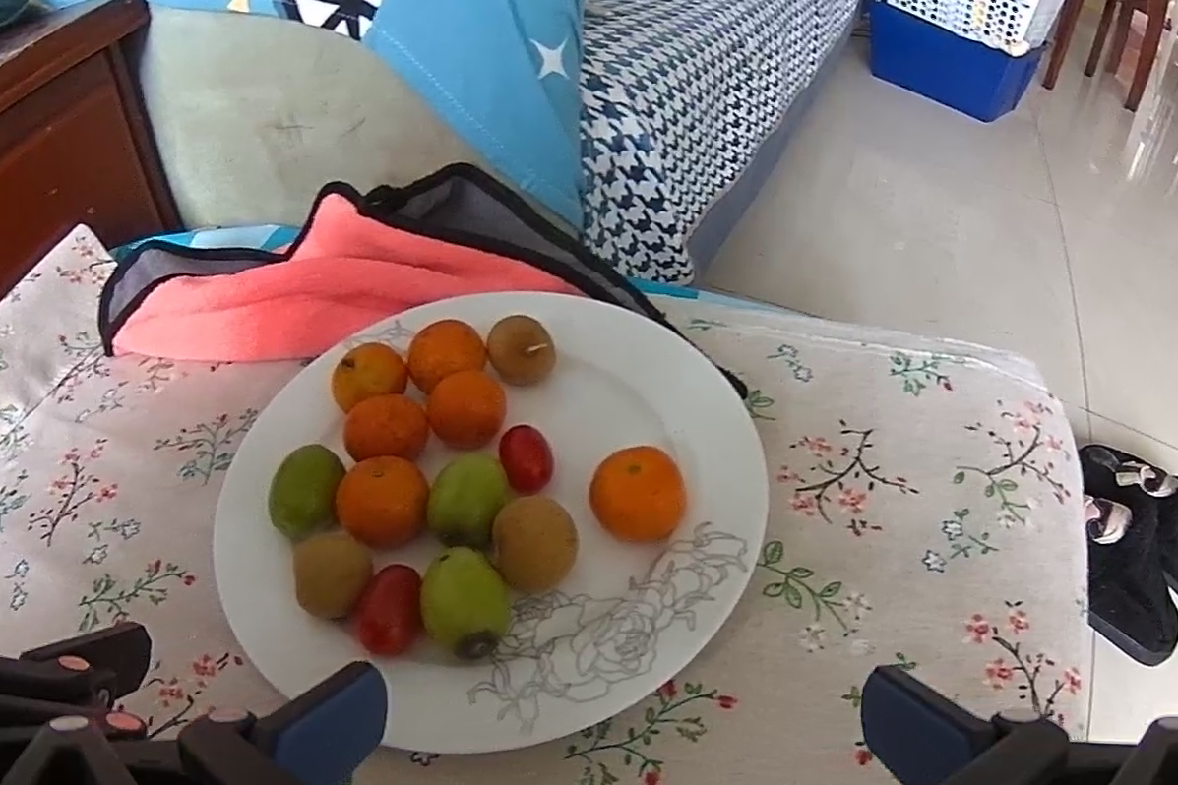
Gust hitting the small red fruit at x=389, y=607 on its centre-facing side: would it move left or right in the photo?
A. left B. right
A. left
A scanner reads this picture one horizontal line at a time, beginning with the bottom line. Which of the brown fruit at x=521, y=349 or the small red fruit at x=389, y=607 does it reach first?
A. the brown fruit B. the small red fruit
B. the small red fruit
